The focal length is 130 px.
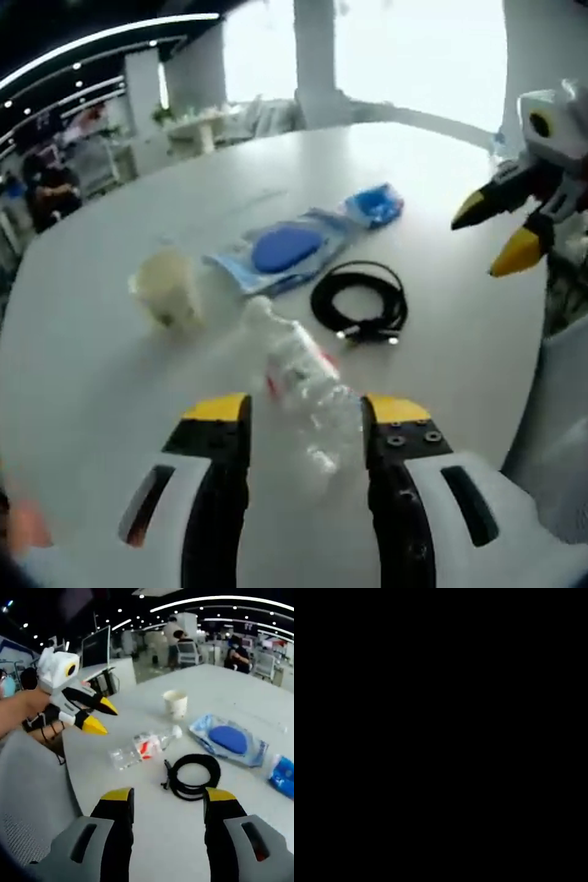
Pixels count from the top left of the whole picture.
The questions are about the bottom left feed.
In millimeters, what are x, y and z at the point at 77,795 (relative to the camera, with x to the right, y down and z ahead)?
(-170, 140, 253)

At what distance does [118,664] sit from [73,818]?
6.627 feet

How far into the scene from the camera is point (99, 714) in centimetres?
51.8

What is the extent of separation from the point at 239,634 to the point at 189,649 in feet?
4.484

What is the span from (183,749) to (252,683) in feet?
2.321

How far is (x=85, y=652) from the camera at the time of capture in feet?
2.293

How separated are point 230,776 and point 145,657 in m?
4.875

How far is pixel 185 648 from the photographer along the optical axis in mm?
2188

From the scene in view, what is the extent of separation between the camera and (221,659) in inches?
105.09

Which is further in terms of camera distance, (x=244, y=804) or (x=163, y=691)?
(x=163, y=691)

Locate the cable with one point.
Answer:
[195,775]

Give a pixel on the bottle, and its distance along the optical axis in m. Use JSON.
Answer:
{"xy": [142, 748], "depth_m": 0.268}

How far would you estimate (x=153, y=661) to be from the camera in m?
4.089

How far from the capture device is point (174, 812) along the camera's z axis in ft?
0.641

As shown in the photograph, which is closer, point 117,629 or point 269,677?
point 269,677

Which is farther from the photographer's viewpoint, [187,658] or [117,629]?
[117,629]

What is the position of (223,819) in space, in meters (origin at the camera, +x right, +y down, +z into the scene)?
(0.041, 0.049, 0.053)

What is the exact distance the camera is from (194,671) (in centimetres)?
78.2

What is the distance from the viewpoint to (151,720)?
414 millimetres
